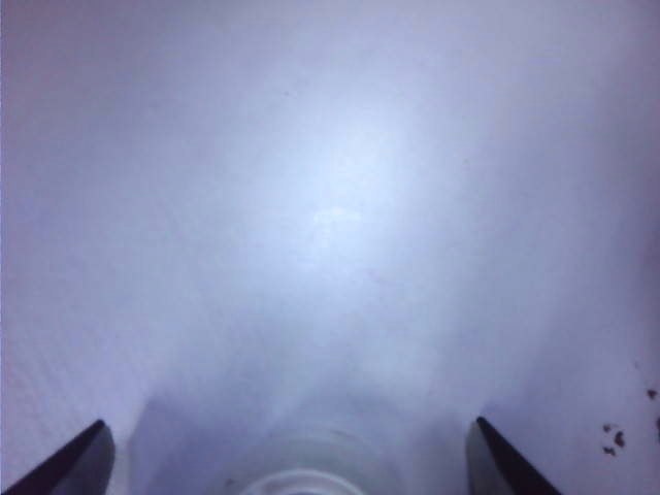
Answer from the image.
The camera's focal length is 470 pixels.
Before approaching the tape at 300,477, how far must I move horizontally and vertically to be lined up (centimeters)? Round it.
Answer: 0 to the right, 2 down
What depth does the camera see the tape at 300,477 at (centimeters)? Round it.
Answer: 11
